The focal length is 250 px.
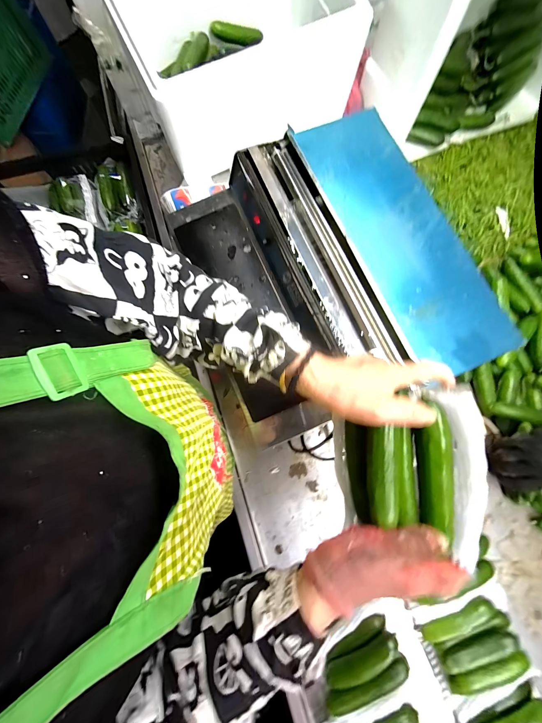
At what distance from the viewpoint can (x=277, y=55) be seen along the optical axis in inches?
18.76

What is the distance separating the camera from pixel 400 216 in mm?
415

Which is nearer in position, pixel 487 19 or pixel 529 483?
pixel 529 483

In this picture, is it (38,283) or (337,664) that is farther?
(337,664)

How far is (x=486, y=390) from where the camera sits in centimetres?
49.3

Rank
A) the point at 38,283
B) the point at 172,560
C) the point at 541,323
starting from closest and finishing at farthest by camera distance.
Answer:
the point at 38,283 → the point at 172,560 → the point at 541,323

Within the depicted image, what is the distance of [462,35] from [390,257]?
0.64 meters

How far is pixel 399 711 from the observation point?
394 millimetres

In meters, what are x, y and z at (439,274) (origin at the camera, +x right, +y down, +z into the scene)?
(0.265, -0.138, 0.394)

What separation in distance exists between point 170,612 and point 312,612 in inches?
4.76

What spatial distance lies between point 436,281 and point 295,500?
461mm

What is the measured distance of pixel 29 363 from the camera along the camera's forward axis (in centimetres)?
13.7

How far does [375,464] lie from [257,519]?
343 millimetres

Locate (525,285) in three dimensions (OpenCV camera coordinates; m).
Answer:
(0.530, -0.160, 0.522)

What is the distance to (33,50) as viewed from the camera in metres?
0.85

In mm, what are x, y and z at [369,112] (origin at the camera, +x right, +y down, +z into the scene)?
(179, -450, 451)

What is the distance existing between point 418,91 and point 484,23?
0.25m

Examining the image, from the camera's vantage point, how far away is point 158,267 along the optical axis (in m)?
0.25

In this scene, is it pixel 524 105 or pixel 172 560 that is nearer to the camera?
pixel 172 560

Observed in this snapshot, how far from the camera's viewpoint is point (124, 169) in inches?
26.79

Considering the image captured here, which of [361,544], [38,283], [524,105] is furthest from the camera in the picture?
[524,105]

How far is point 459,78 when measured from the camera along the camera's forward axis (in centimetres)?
54.8

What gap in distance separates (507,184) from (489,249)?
0.14 m
